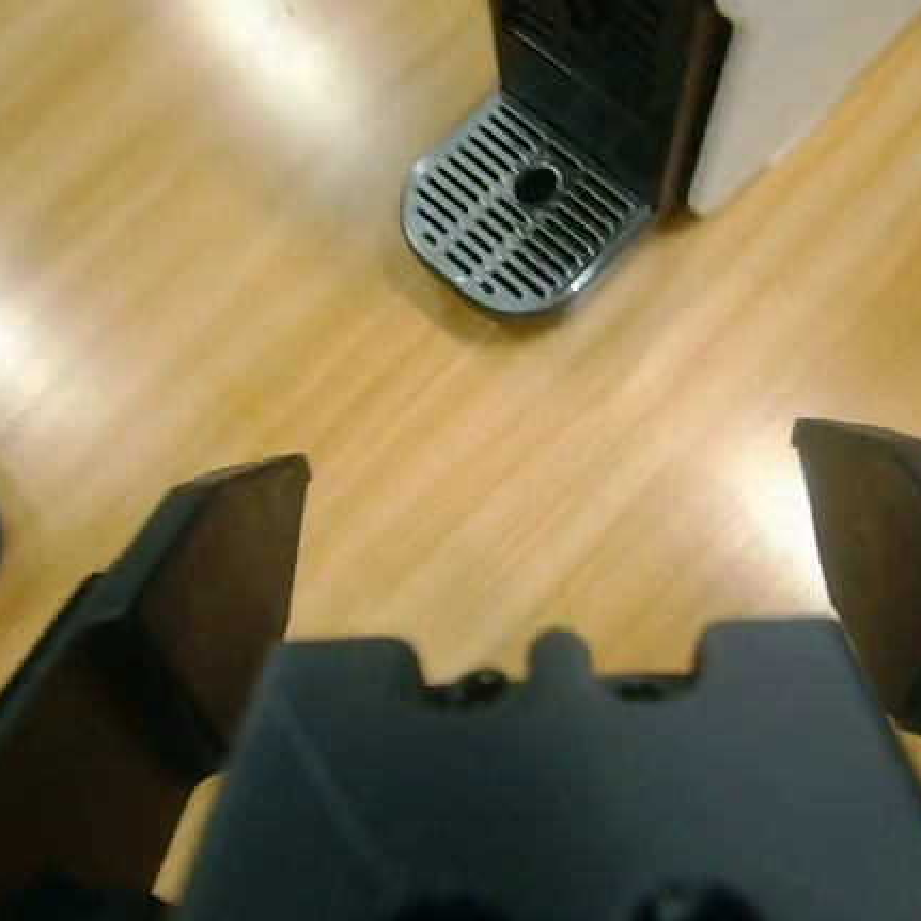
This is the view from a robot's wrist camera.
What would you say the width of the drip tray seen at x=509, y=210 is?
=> roughly 8.3 cm
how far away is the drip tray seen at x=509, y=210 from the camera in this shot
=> Around 24.7 cm.
